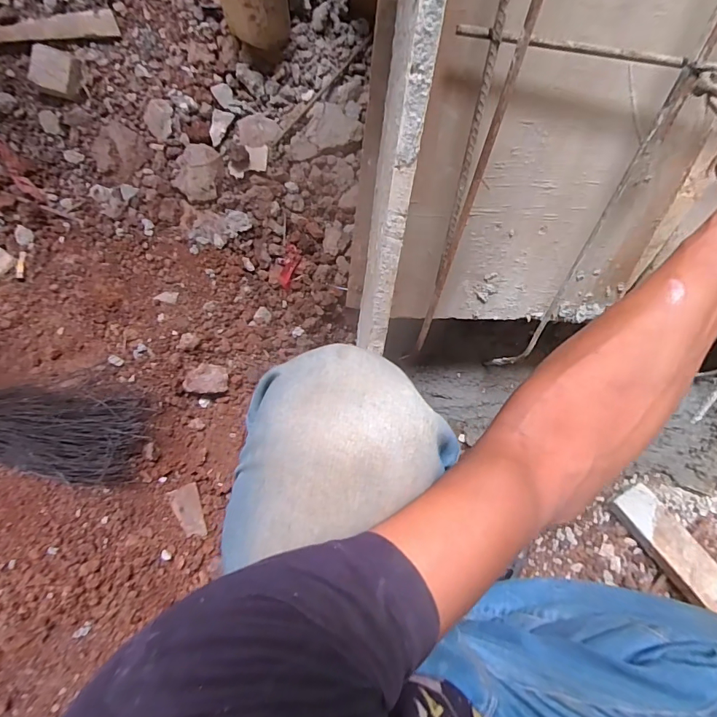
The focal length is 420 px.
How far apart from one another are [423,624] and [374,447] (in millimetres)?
91

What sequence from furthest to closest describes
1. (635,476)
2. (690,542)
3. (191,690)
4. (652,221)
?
(635,476) → (690,542) → (652,221) → (191,690)

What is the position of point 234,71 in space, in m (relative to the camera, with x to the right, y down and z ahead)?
(-0.174, -0.406, 0.593)

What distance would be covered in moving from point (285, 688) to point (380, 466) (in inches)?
4.18

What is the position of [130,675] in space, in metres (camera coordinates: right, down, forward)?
(-0.095, 0.132, 0.174)

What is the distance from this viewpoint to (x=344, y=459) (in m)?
0.231

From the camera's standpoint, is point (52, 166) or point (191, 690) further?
point (52, 166)

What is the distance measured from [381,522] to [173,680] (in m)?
0.124

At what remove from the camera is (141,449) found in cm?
54.6

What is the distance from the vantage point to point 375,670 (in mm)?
193

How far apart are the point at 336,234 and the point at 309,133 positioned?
6.06 inches

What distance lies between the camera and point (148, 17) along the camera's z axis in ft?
1.933

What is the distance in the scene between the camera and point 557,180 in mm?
482

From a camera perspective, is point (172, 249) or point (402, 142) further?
point (172, 249)

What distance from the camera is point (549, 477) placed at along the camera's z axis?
0.283 metres

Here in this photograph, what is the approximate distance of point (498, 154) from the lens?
45.8 cm

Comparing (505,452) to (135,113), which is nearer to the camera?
(505,452)

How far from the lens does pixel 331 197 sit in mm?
646

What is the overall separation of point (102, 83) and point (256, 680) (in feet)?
2.446

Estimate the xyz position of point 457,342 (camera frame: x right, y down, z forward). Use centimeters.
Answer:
(18.0, -3.0, 75.8)

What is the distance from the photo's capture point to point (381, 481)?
23.8 cm

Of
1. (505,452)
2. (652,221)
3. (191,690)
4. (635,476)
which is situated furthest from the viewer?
(635,476)

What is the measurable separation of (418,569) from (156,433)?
1.521 feet
